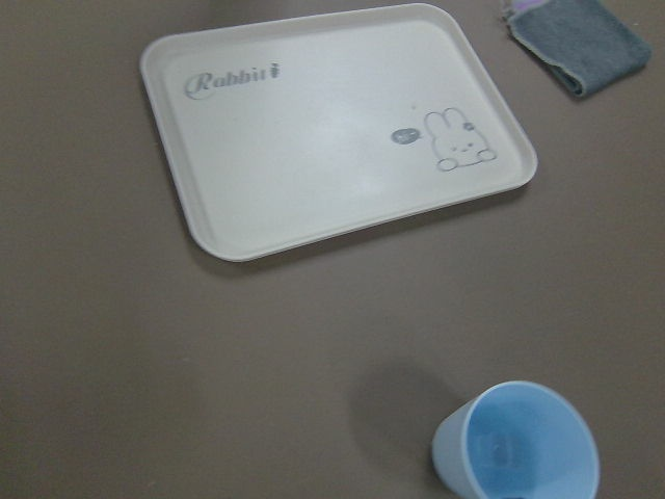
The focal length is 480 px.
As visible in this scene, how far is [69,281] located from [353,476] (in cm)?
23.9

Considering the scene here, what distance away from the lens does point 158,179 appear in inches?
15.08

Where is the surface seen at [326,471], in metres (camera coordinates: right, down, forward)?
(-0.004, 0.144, 0.318)

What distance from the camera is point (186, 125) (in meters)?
0.41

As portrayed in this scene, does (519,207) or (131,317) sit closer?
(131,317)

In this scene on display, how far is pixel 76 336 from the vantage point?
0.33m

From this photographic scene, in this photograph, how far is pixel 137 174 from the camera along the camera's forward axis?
382 millimetres

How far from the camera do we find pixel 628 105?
1.624 feet

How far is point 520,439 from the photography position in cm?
31.5

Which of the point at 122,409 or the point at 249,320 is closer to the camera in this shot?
the point at 122,409

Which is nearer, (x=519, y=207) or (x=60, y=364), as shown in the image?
(x=60, y=364)

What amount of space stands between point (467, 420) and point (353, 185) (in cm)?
21.4

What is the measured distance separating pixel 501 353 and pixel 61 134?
1.265 ft

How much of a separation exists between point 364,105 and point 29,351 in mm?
328

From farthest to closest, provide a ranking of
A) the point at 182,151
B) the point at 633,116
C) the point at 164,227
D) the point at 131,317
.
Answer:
the point at 633,116 > the point at 182,151 > the point at 164,227 > the point at 131,317

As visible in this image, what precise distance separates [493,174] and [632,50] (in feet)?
0.79

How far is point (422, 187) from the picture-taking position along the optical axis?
41.6cm

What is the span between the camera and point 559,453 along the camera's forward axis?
282 millimetres

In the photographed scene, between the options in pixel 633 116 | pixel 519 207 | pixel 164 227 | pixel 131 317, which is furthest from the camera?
pixel 633 116

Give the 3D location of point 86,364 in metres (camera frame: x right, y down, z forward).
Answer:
(-0.164, 0.075, 0.322)

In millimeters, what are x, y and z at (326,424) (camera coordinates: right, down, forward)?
(-4, 117, 330)

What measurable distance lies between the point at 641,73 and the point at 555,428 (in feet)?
1.41

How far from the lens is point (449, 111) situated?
1.489ft
